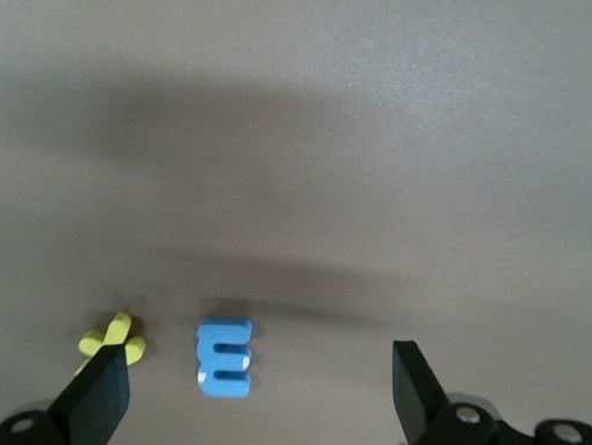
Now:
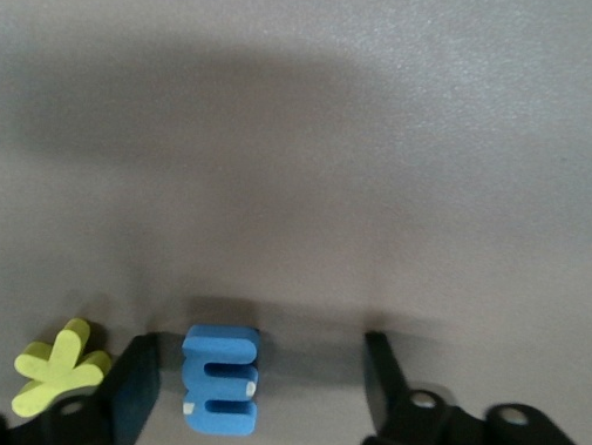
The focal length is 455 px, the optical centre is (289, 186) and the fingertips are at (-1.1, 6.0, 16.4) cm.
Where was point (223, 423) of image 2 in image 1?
[226, 388]
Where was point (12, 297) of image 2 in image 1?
[74, 298]
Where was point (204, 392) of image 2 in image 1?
[213, 365]
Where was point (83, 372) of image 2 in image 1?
[127, 351]
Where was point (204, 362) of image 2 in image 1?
[213, 342]
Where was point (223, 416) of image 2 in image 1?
[226, 382]
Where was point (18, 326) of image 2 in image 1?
[79, 319]
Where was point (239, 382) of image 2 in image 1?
[238, 357]
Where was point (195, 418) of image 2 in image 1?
[206, 384]
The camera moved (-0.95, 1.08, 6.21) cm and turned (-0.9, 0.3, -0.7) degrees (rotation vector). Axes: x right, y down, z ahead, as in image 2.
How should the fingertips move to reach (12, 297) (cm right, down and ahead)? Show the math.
In image 1: (74, 298)
Lens distortion: small
Without the rotation = (74, 298) rotated by (0.9, -0.3, 0.7) degrees = (71, 288)
Shift in x = 71 − 12 = 59 px
Pixels from centre = 71 − 289 = -218 px
Depth = (focal length × move right − pixels from centre × move ahead) / shift = (455 × (-0.95) − (-218) × 6.21) / 59 = (-432.25 − (-1353.78)) / 59 = 921.53 / 59 = 15.6 cm
Right of the camera = (x − centre x) × depth / focal length = (12 − 289) × 15.6 / 455 = -9.5 cm
Down from the camera = (y − centre y) × depth / focal length = (297 − 186) × 15.6 / 455 = 3.8 cm
Offset = (right, down, depth) − fingertips = (-9.5, 3.8, 15.6) − (-1.1, 6.0, 16.4) = (-8.4, -2.2, -0.8) cm
Would closing now pinch that exact spot? no
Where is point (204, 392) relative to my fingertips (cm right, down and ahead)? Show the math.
In image 1: (213, 365)
Lens distortion: small
Without the rotation = (213, 365) rotated by (0.9, -0.3, 0.7) degrees = (209, 356)
Shift in y = 356 − 392 = -36 px
Pixels from centre = 356 − 186 = 170 px
Depth = (focal length × move down − pixels from centre × move ahead) / shift = (455 × 1.08 − 170 × 6.21) / (-36) = (491.4 − 1055.7) / (-36) = -564.3 / (-36) = 15.7 cm
Right of the camera = (x − centre x) × depth / focal length = (204 − 289) × 15.7 / 455 = -2.9 cm
Down from the camera = (y − centre y) × depth / focal length = (392 − 186) × 15.7 / 455 = 7.1 cm
Offset = (right, down, depth) − fingertips = (-2.9, 7.1, 15.7) − (-1.1, 6.0, 16.4) = (-1.8, 1.1, -0.7) cm
Would closing now pinch that exact spot? maybe
